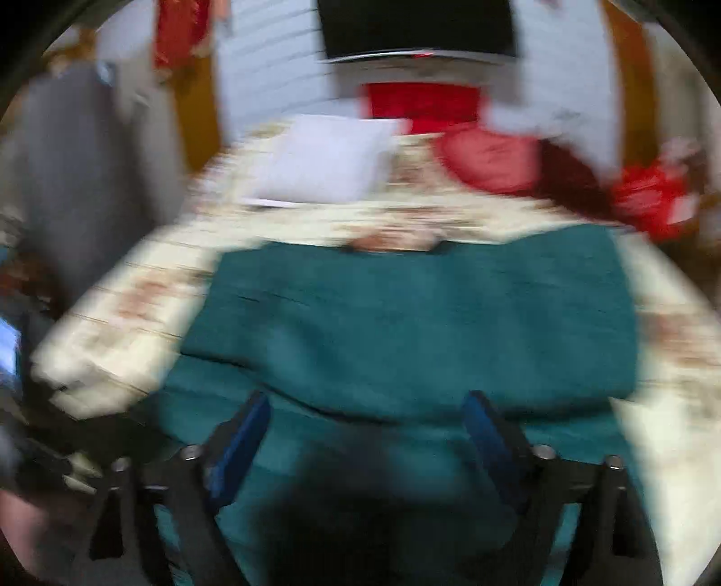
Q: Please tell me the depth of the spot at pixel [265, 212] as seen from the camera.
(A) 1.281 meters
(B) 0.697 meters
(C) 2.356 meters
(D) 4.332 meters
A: (B)
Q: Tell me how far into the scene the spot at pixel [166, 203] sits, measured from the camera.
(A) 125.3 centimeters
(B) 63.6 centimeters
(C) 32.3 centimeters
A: (A)
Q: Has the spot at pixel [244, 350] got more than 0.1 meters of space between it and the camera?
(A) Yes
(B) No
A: (A)
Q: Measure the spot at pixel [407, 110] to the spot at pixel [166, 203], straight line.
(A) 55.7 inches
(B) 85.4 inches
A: (A)
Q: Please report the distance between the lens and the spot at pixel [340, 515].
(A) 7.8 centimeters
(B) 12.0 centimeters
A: (B)
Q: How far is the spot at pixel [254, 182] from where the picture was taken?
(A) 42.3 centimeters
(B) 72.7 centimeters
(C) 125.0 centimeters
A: (B)
